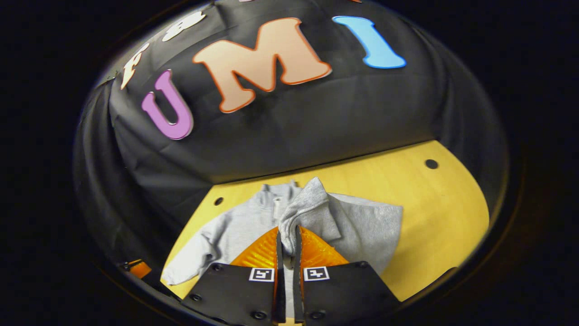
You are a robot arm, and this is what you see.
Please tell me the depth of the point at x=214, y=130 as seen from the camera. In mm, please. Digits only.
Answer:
469
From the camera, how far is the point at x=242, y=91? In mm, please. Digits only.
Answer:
381
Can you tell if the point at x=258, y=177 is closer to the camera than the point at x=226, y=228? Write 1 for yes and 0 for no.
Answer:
0
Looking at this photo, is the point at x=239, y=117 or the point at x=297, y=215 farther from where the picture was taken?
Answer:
point at x=239, y=117
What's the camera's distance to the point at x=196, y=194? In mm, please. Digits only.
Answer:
648
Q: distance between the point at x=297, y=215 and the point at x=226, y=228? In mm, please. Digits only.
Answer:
354
